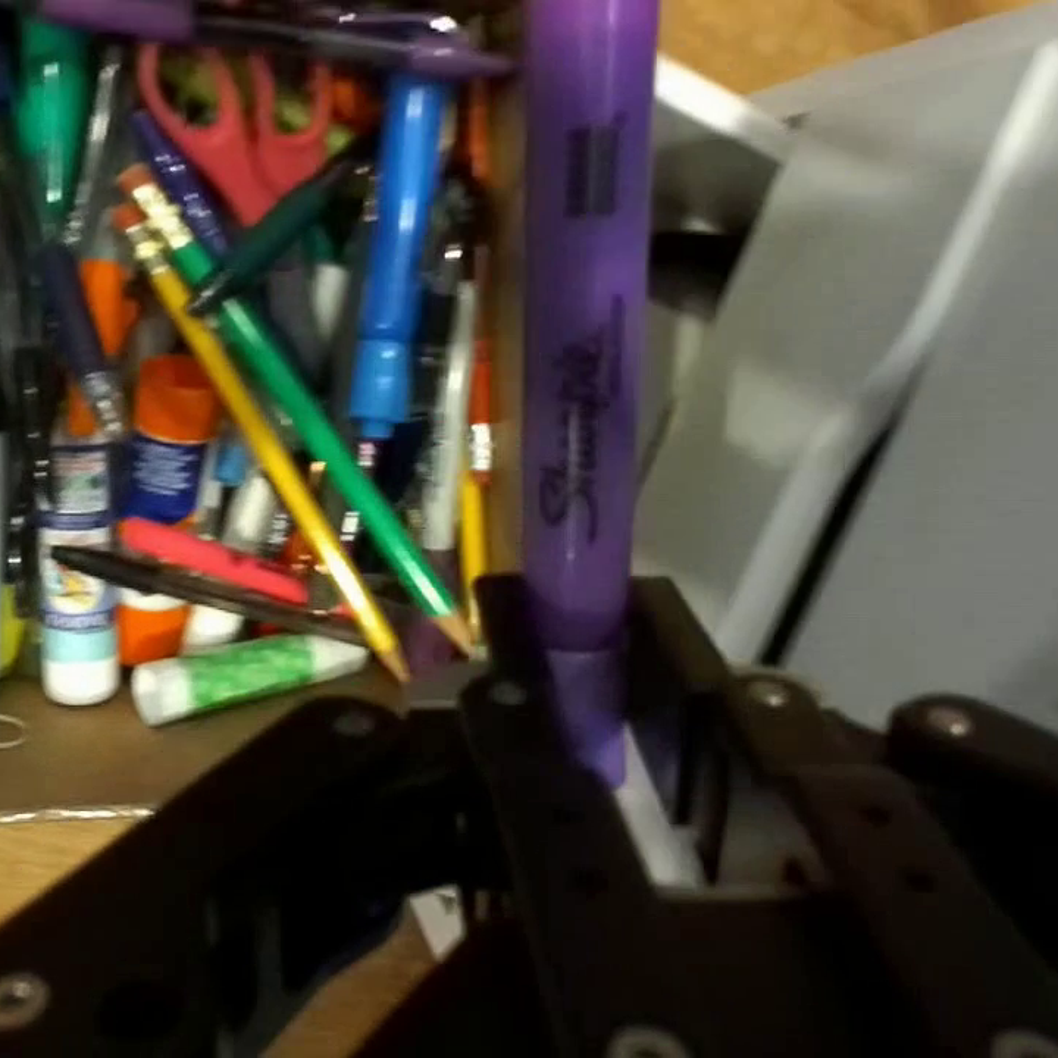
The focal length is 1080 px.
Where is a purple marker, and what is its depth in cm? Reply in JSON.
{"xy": [588, 324], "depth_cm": 14.5}
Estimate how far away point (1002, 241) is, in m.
0.27
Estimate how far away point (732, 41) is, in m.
0.84
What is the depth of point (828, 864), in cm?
9.1
